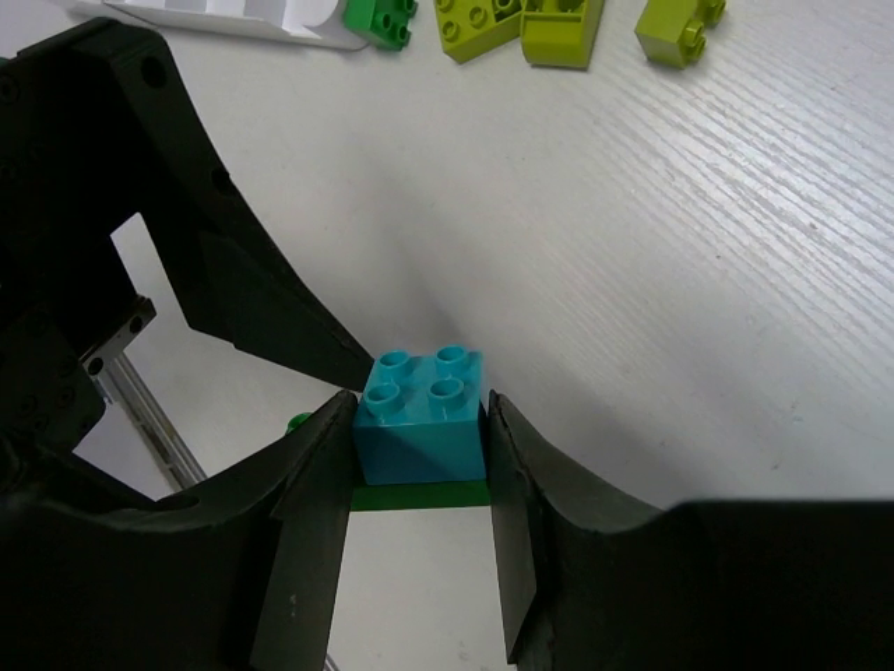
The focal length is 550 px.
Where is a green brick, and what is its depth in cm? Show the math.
Location: (560, 28)
Endpoints: (521, 34), (595, 34)
Apparent span = 595 - 521 = 74 px
Actual span ~ 3.5 cm
Depth = focal length * actual span / apparent span = 550 * 3.5 / 74 = 26.0 cm
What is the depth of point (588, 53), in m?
0.263
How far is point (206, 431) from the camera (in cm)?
44.0
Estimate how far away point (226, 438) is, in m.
0.427
